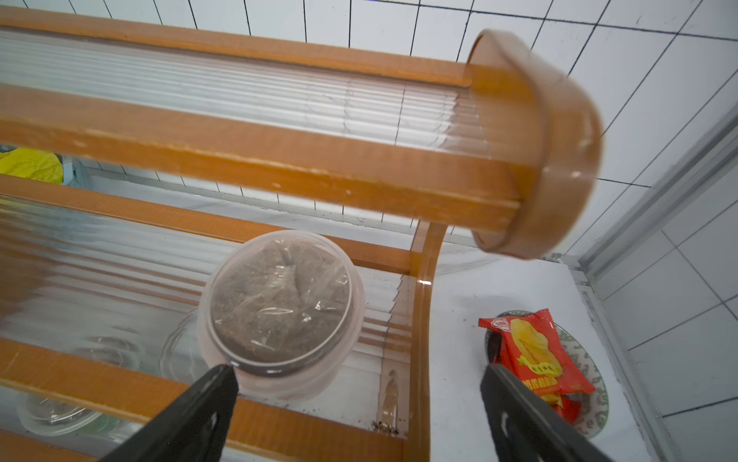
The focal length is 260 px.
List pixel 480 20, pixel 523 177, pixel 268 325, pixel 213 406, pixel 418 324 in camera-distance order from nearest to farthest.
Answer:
pixel 523 177 → pixel 213 406 → pixel 268 325 → pixel 418 324 → pixel 480 20

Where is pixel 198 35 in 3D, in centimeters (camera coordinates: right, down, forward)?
(-8.6, -9.7, 13.8)

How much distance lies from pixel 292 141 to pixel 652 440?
49.7 cm

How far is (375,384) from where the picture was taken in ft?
0.98

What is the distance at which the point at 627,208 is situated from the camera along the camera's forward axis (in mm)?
398

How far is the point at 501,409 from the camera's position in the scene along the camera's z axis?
0.296 feet

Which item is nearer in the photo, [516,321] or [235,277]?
[235,277]

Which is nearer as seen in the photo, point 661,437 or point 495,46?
point 495,46

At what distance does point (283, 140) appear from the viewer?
0.228 ft

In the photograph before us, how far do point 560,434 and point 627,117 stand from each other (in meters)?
0.42

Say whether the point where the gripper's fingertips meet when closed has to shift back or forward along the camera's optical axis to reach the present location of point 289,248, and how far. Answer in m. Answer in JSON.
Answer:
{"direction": "forward", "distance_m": 0.050}

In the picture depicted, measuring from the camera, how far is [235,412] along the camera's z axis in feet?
0.47

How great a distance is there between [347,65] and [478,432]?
34.3cm

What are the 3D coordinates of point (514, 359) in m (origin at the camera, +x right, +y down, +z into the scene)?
(0.152, 0.118, 0.254)

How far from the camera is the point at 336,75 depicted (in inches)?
4.72

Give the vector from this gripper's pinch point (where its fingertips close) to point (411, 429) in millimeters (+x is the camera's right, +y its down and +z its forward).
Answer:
(27, 47, 42)

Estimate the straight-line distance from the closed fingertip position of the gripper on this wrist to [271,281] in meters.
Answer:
0.06

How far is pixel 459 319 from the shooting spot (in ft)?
1.19

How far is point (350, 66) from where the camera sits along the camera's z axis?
12.2 centimetres

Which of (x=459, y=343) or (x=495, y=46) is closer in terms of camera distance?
(x=495, y=46)

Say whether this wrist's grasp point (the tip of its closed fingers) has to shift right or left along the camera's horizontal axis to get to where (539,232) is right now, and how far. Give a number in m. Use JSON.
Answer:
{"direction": "right", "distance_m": 0.040}

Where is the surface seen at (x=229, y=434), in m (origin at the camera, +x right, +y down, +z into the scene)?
(-0.069, 0.100, 0.137)

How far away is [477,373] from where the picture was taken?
317 mm

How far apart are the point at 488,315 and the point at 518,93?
1.192ft

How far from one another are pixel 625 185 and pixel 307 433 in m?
0.51

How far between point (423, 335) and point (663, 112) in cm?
41.0

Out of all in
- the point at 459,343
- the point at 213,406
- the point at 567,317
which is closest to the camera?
the point at 213,406
